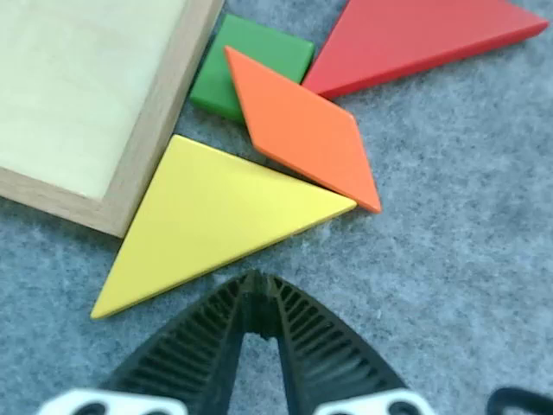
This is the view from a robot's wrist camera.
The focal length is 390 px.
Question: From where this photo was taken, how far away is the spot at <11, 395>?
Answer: 13.1 cm.

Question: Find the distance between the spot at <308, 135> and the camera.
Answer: 12.8 cm.

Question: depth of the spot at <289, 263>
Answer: 13.5 cm.

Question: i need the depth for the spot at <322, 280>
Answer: 13.4 cm.

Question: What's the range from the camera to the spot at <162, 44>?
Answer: 14.6 cm.

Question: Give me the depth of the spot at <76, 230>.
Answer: 13.9 cm.

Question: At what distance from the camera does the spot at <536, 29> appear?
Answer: 13.8 cm.

